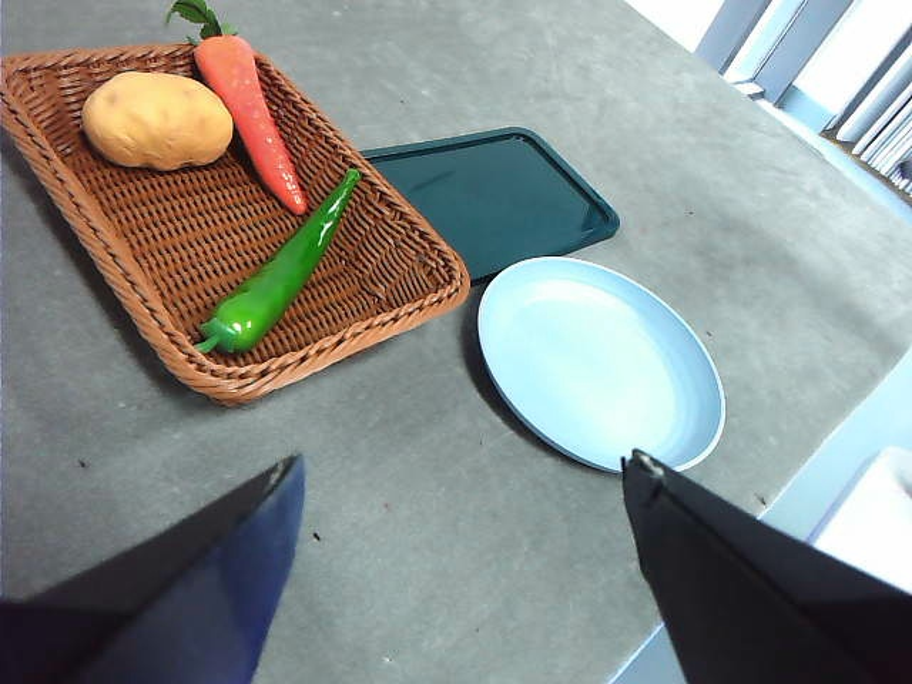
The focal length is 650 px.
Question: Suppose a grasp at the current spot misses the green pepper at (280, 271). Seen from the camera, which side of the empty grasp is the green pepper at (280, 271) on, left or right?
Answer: left

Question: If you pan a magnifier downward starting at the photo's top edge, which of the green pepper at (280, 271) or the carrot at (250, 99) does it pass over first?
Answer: the carrot

